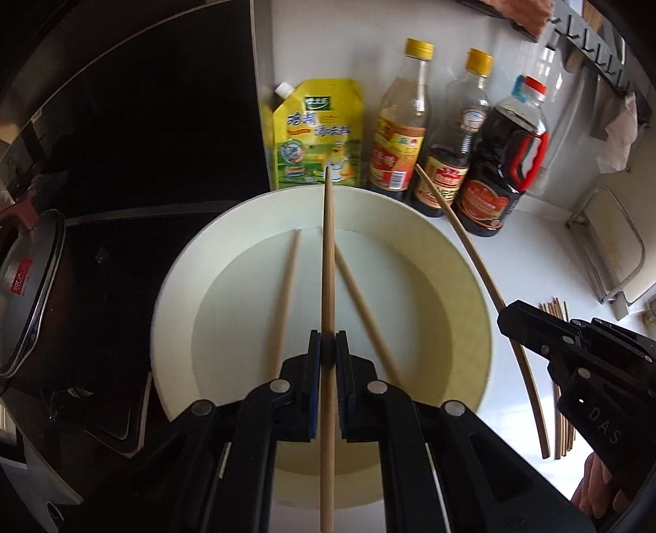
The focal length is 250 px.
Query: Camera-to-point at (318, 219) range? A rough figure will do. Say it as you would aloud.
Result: twenty-eight centimetres
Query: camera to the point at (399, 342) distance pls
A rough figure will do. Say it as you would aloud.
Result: twenty-three centimetres
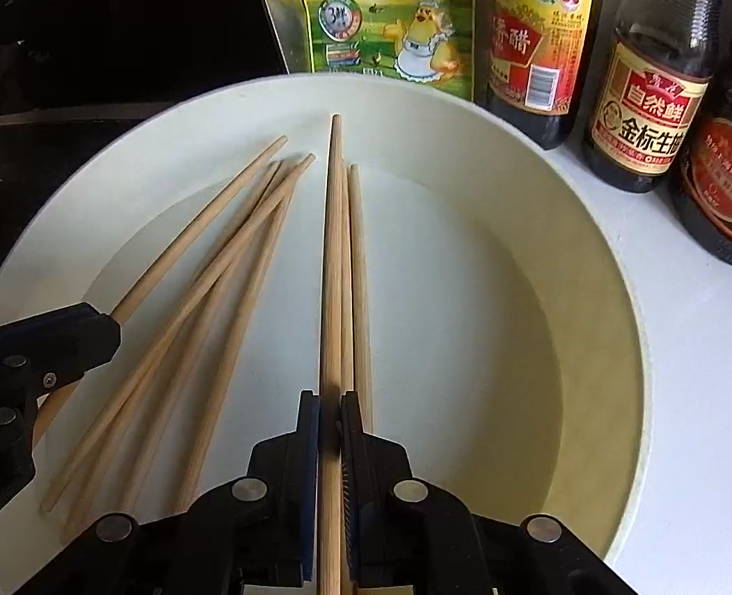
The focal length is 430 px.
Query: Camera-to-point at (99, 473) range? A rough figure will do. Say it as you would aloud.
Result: sixteen centimetres
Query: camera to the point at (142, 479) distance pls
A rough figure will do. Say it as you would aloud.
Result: sixteen centimetres
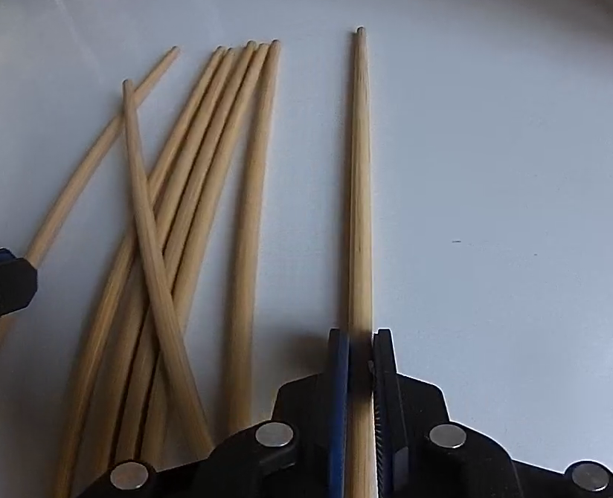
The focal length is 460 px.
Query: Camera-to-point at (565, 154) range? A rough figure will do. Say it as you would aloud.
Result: fifteen centimetres
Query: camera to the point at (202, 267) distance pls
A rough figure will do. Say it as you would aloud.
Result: fifteen centimetres
